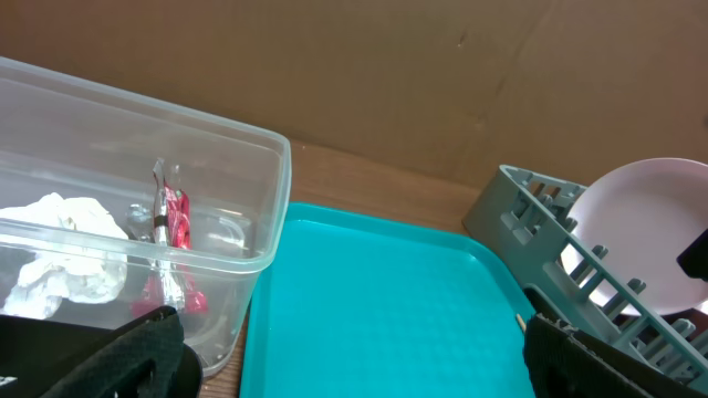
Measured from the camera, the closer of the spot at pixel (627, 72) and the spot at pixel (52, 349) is the spot at pixel (52, 349).
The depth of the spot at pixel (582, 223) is 46.8 centimetres.
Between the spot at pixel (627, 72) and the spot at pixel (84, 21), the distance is 84.1 centimetres.
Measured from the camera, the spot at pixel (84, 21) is 49.2 centimetres away.
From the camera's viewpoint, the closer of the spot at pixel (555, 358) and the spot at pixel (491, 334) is the spot at pixel (555, 358).
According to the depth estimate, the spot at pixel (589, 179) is 70.8 centimetres from the camera.
